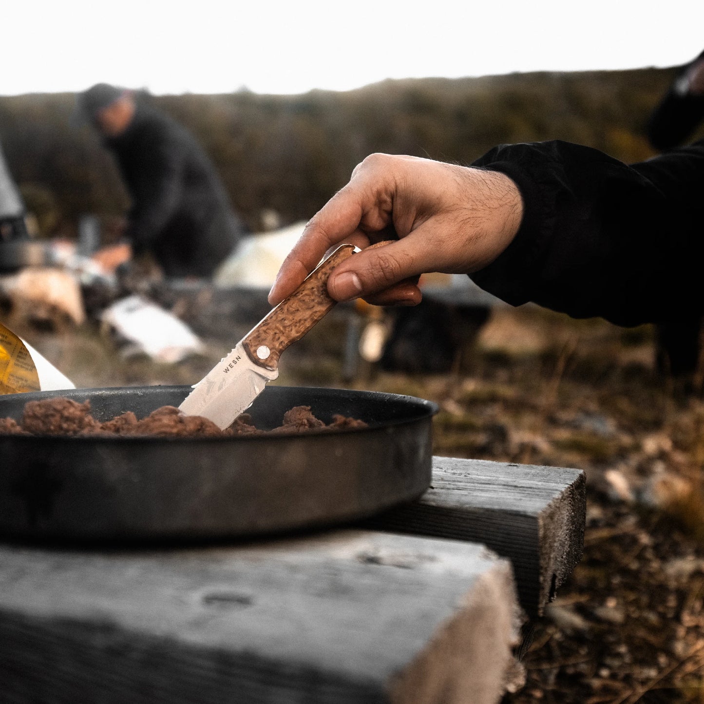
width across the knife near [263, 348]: 0.9 inches
